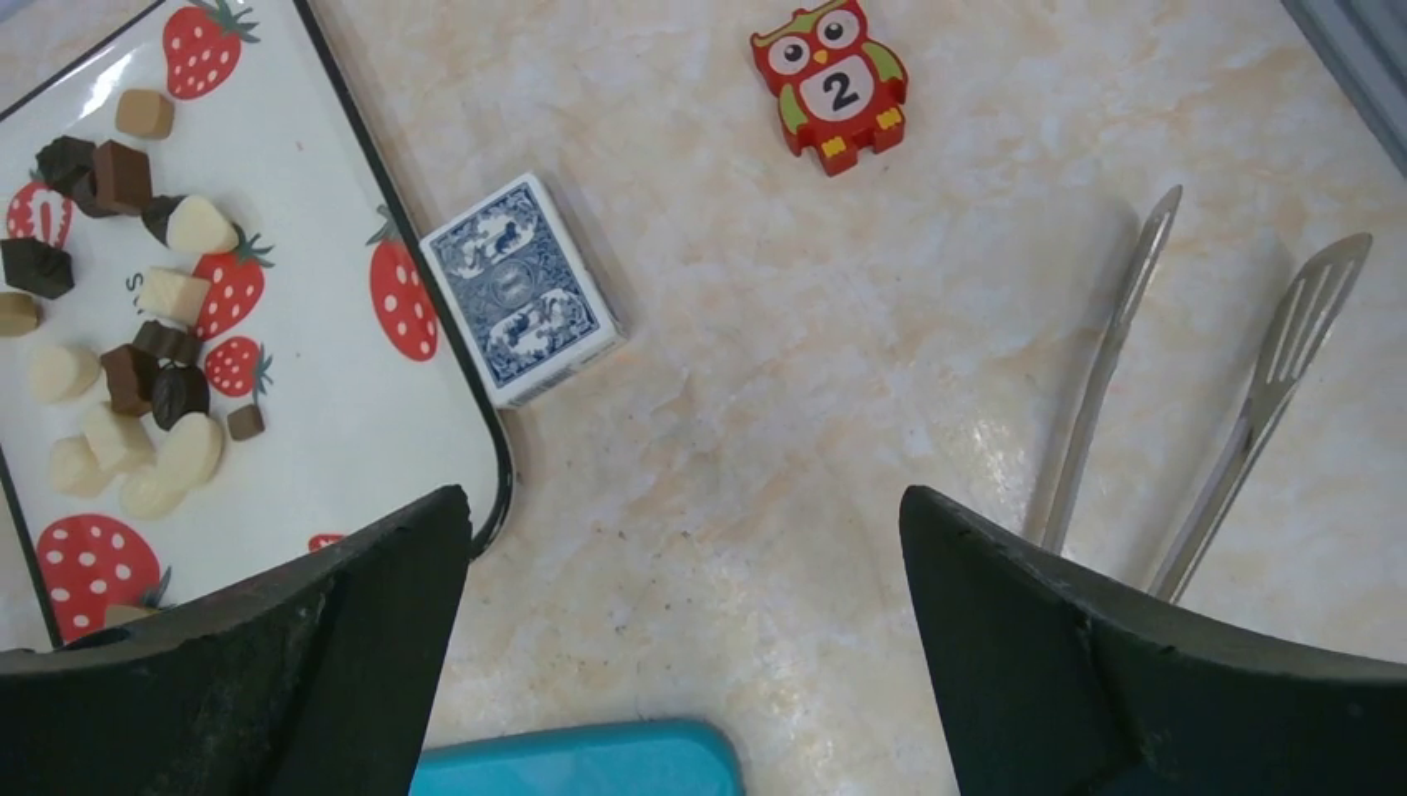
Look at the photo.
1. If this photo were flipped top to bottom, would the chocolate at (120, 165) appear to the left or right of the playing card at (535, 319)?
left
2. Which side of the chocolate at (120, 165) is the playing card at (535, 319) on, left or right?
right
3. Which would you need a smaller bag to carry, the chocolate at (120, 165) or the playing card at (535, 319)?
the chocolate
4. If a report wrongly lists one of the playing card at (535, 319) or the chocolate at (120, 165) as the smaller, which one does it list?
the playing card
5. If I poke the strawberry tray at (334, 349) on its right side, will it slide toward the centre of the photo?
no
